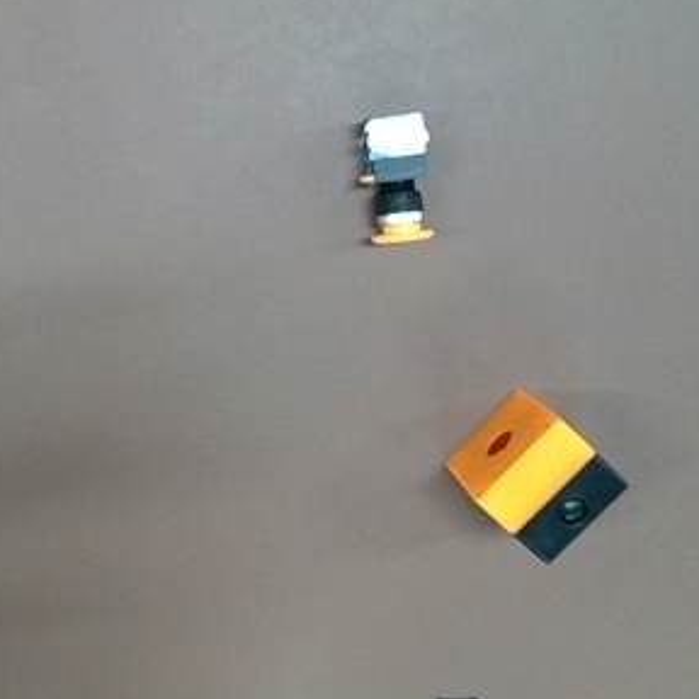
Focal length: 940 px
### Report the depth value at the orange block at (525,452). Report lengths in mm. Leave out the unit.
566

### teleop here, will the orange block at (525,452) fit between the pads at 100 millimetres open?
Yes

